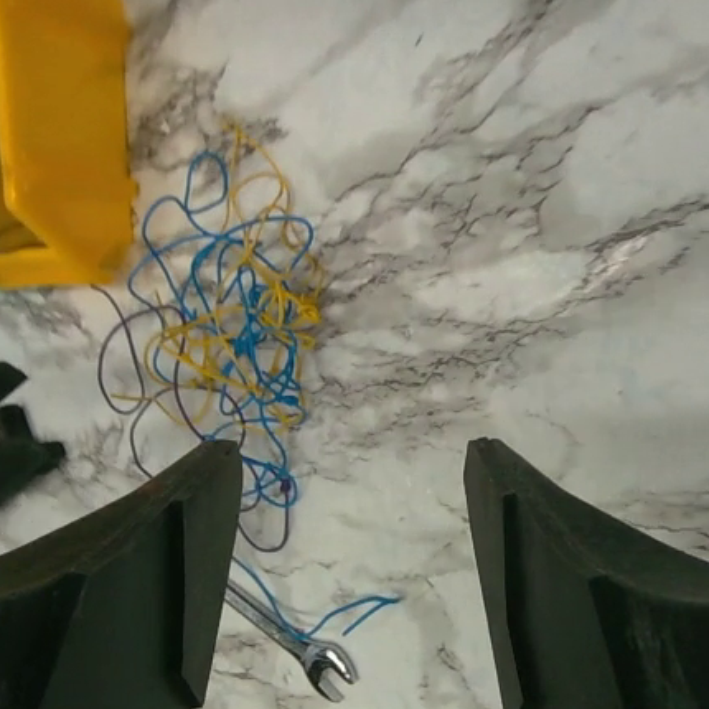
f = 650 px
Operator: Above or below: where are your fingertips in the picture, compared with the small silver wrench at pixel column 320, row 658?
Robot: above
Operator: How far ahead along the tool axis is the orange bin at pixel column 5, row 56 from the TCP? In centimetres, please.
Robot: 23.7 cm
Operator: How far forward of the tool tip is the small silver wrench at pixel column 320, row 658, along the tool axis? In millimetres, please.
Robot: 19 mm
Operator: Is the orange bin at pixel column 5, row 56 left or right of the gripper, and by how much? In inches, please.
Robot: 6.8 in to the left
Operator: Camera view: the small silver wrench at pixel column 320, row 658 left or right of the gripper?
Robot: left
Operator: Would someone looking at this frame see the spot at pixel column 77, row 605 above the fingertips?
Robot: no
